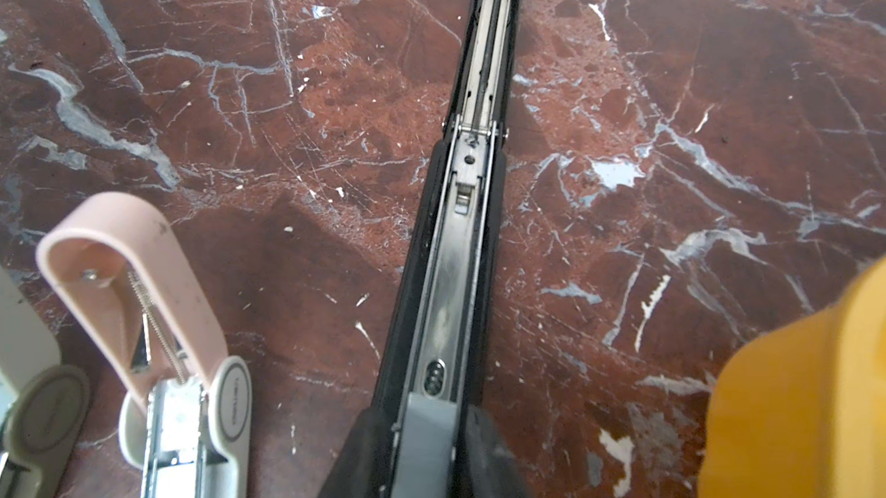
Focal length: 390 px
forward gripper travel left to the black stapler at <478, 92> (meters) = 0.099
the staples at <428, 431> offset from fingertips (meters; use signs: + is right and up and forward) = (0.004, -0.006, 0.003)
left or right from the gripper to the black stapler at <478, 92> = right
